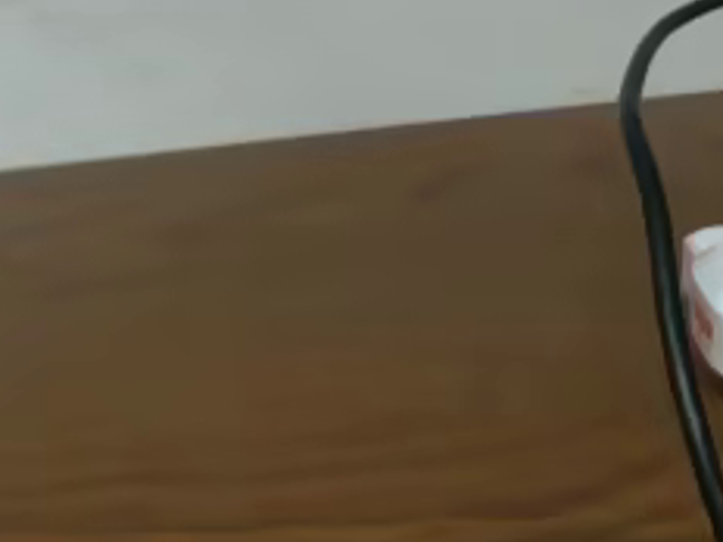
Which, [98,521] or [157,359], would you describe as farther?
[157,359]

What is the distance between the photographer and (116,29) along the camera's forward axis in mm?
594

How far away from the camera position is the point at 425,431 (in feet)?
1.229

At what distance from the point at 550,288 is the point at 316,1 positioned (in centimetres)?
23.9

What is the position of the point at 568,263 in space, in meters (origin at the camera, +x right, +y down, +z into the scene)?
(0.096, -0.004, 0.460)

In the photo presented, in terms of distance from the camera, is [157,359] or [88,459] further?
[157,359]

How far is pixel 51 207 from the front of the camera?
1.933 feet

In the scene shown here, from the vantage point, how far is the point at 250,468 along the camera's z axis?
1.214 feet

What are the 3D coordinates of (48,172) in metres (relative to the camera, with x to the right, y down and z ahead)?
(-0.189, -0.060, 0.630)

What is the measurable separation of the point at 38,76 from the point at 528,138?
11.40 inches

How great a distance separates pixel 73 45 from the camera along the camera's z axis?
0.599m

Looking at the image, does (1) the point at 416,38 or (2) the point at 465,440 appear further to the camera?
(1) the point at 416,38

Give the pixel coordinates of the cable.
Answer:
[712, 503]

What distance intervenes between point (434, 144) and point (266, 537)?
1.017 ft

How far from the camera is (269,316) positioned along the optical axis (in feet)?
1.497

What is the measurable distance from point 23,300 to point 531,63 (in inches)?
12.30

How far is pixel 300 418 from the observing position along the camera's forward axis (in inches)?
15.39

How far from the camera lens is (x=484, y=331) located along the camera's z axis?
1.387 ft
